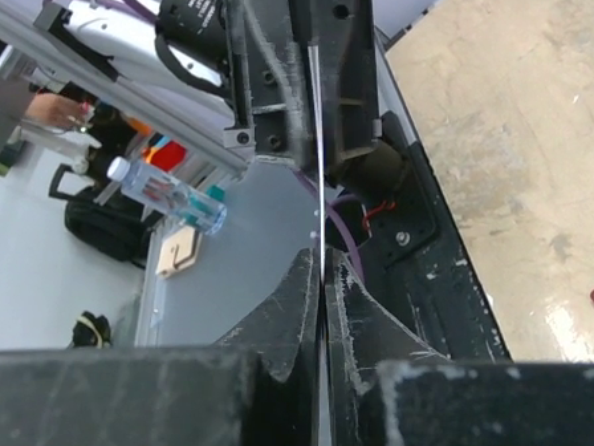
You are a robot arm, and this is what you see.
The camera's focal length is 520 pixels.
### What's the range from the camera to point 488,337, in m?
0.388 metres from the camera.

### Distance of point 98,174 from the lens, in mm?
Estimated at 1616 millimetres.

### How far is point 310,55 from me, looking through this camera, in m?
Maybe 0.203 metres.

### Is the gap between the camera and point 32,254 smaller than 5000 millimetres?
yes

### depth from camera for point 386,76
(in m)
0.659 metres.

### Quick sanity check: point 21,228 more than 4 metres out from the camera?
no

